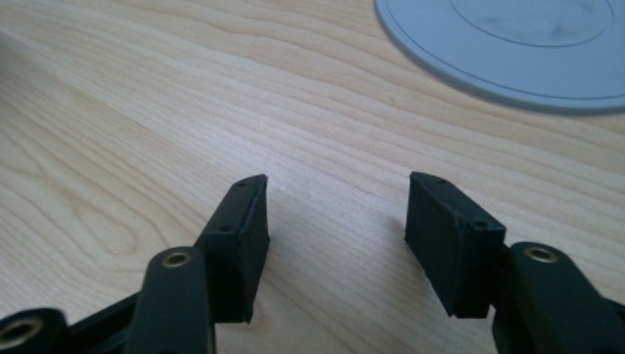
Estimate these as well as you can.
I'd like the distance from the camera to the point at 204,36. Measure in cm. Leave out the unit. 16.7
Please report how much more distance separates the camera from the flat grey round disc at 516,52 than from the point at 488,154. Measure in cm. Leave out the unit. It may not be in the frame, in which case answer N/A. 2.8
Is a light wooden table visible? yes
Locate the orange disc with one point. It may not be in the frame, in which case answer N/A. N/A
